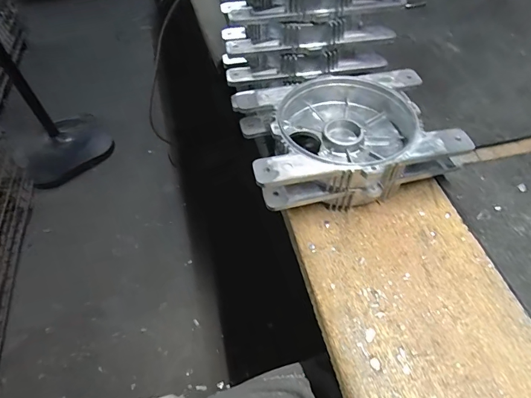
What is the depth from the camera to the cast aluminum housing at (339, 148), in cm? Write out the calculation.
Opposite edges: (255, 183), (466, 133)
True size parallel to the image plane ≈ 30.6 cm
Size in the image = sqrt((466 - 255)^2 + (183 - 133)^2) = 217 px
Focal length ≈ 370 px
Distance = focal length * true size / size in the image = 370 * 30.6 / 217 = 52.2 cm
